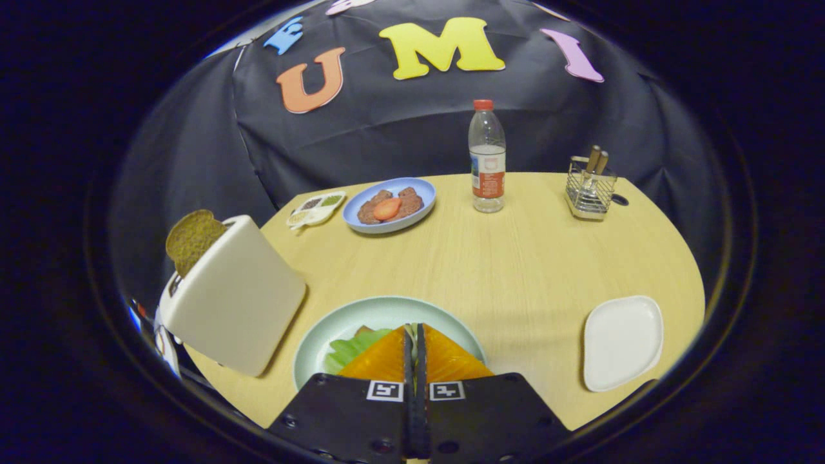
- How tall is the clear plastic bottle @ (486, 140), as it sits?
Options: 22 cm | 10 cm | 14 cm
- 22 cm
